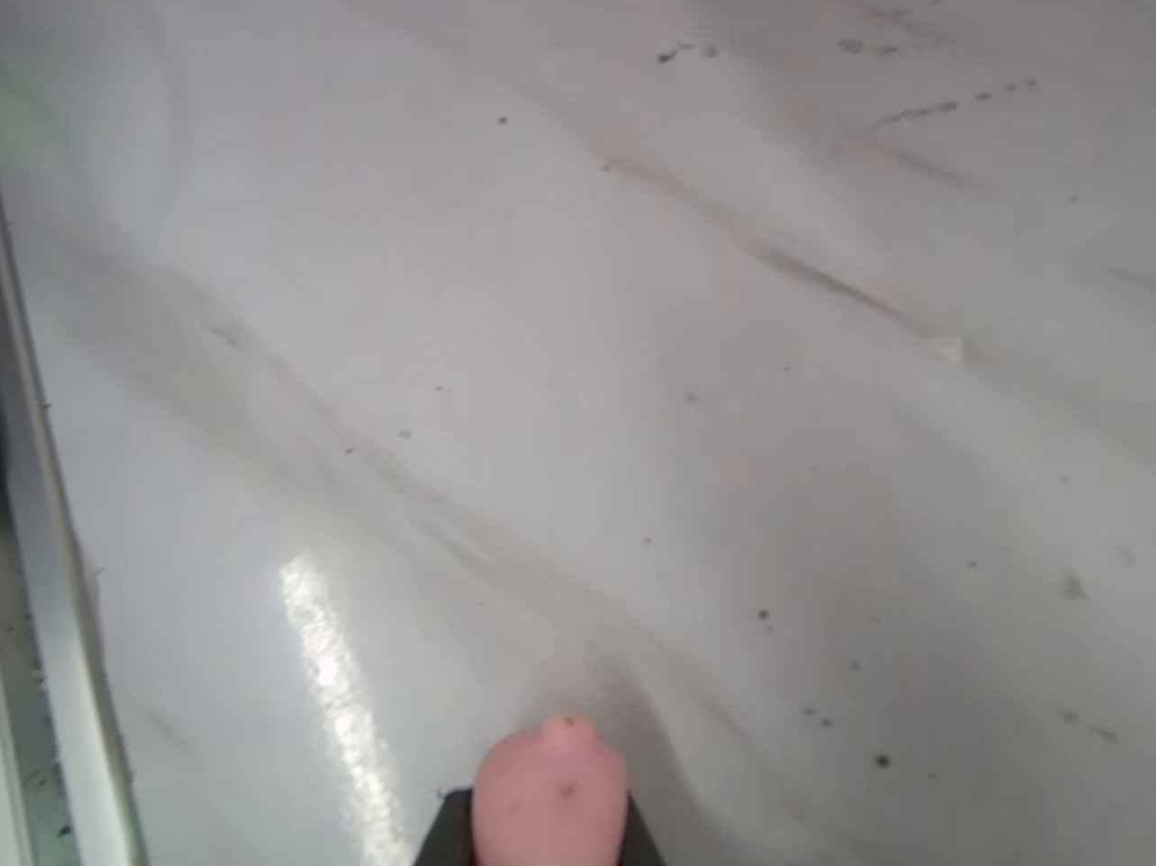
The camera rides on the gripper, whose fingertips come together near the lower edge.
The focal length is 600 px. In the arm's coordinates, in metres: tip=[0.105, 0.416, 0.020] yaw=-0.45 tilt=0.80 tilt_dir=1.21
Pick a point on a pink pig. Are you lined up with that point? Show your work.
Pink pig: pixel (551, 864)
Spot straight below the gripper: (526, 821)
Error right in the image ≈ 0.004 m
Error up in the image ≈ -0.002 m
Image right, in the arm's axes = (cos(yaw), sin(yaw)) = (cos(-0.45), sin(-0.45)) = (0.900, -0.435)
Image up, in the arm's axes = (-sin(yaw), cos(yaw)) = (0.435, 0.900)
Move = error right · image right + error up · image up = 0.004 · (0.900, -0.435) + (-0.002) · (0.435, 0.900) = (0.003, -0.004) m
New position = tip + move = (0.105, 0.416) + (0.003, -0.004) = (0.108, 0.412) m
Length of the move = √(0.003² + (-0.004)²) = 0.005 m
Lined up (within 0.02 m)? 0.005 < 0.02, so yes
